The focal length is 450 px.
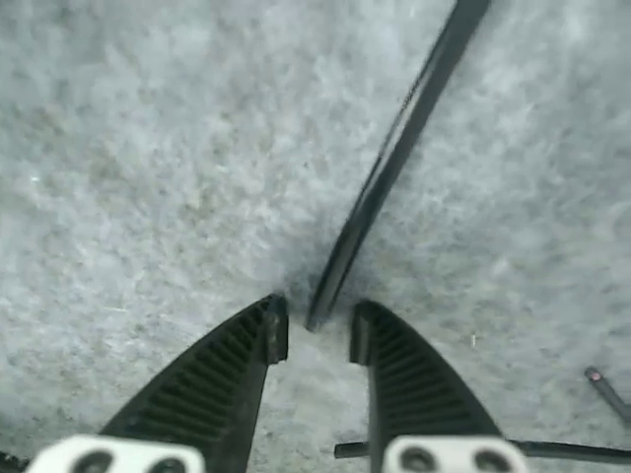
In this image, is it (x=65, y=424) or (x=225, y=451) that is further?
(x=65, y=424)

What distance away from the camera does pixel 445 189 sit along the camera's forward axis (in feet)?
0.378

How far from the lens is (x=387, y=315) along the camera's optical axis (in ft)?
0.391

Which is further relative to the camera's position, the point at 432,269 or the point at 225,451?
the point at 432,269

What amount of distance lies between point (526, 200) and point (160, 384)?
3.83 inches

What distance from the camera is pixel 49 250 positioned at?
14.0 cm

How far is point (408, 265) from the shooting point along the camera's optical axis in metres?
0.129

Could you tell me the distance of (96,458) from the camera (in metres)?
0.072

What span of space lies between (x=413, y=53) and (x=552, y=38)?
29 millimetres

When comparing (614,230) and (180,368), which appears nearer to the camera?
(180,368)

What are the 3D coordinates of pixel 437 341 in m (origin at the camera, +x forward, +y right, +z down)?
(0.144, 0.041, 0.035)

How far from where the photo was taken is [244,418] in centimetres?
9.4

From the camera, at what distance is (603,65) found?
0.096m

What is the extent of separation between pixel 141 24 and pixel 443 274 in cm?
10.1

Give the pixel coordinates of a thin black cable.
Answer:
[394,168]

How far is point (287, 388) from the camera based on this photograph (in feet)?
0.544

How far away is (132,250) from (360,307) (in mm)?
71

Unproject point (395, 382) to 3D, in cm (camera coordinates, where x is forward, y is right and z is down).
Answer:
(9.6, 1.8, 3.2)
